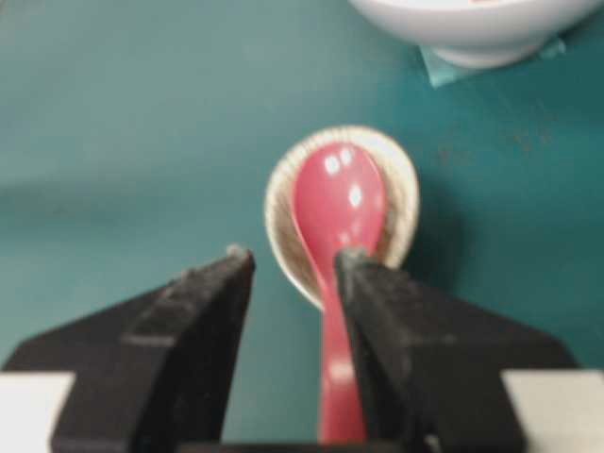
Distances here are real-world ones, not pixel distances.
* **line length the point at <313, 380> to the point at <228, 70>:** 21 centimetres.
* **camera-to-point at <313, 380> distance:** 23 centimetres.
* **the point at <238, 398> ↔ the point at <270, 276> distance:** 6 centimetres.
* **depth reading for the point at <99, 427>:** 7 centimetres.
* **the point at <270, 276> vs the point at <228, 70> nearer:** The point at <270, 276>.
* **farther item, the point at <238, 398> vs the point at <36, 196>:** The point at <36, 196>.
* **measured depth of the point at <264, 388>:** 24 centimetres.
